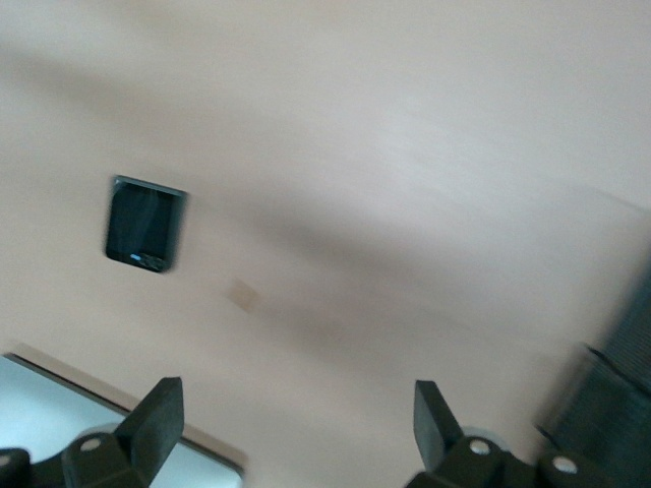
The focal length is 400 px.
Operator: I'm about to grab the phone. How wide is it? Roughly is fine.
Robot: 3 inches
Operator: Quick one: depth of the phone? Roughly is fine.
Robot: 15 inches
